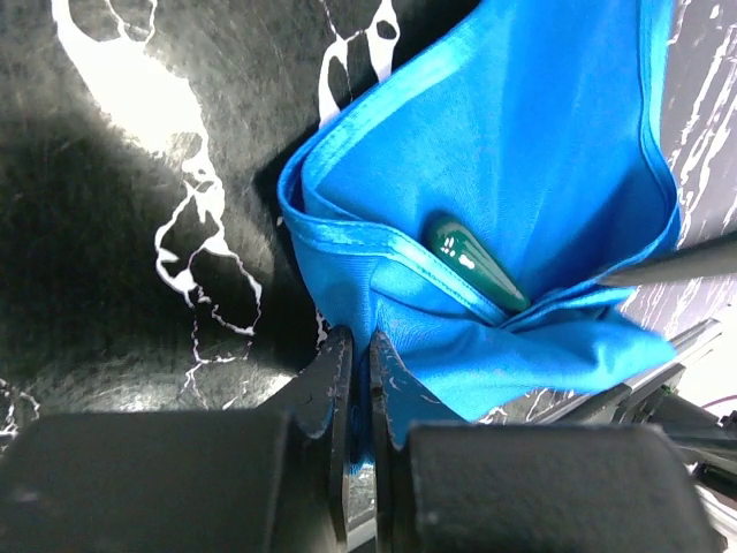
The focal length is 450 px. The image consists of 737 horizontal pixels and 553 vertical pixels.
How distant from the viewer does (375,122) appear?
0.127m

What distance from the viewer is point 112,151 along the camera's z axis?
0.090 m

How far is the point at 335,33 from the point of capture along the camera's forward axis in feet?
0.359

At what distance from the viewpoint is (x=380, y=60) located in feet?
0.395

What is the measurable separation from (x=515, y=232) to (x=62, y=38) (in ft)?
0.542

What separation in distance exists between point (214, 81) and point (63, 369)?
2.87 inches

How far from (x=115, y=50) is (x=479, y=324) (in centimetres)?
15.2

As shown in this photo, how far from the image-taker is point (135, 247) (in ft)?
0.329

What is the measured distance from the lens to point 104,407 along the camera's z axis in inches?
4.34

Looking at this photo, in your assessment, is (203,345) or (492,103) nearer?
(203,345)

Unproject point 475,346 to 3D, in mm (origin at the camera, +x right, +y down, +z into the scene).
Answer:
(41, 26, 177)

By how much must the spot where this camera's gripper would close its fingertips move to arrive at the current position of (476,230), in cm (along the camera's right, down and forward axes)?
(4.4, -3.9, 2.7)

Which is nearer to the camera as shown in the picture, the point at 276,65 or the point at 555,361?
the point at 276,65

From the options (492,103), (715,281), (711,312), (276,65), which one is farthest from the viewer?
(711,312)

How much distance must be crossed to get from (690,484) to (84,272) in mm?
107

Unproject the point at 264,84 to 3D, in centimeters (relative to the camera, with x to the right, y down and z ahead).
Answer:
(-2.5, -4.6, 10.4)

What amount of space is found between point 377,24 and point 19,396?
0.122m

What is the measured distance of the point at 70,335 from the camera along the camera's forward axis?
0.099 m

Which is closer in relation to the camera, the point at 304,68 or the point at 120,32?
the point at 120,32

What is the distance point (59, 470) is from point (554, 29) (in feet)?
0.611

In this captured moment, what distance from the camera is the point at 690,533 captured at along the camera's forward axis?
29mm

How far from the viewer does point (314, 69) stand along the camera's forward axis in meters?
0.110

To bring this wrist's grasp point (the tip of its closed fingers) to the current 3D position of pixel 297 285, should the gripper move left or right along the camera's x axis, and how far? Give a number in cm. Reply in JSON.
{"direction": "left", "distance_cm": 2.0}

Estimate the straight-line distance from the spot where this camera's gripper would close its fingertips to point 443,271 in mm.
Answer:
39

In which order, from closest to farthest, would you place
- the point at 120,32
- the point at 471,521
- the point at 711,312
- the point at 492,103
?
1. the point at 471,521
2. the point at 120,32
3. the point at 492,103
4. the point at 711,312

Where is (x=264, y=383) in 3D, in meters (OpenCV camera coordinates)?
(-0.033, 0.032, 0.141)

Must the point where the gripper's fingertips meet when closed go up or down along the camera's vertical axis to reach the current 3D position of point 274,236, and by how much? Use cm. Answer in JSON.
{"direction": "up", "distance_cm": 3.1}
